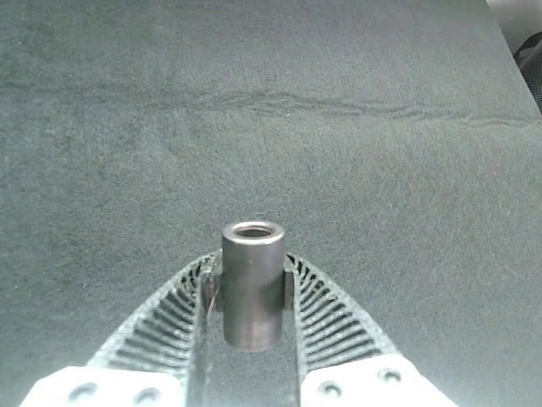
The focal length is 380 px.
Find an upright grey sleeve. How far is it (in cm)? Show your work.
Pixel: (251, 292)
Edge pixels: (219, 286), (284, 286)
Size in pixels = 284 − 219 = 65 px
Real size ≈ 2.0 cm
Depth = focal length × real size / size in pixels = 380 × 2.0 / 65 = 11.7 cm
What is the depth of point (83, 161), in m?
0.192
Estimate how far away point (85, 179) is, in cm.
19.0
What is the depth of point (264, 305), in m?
0.118
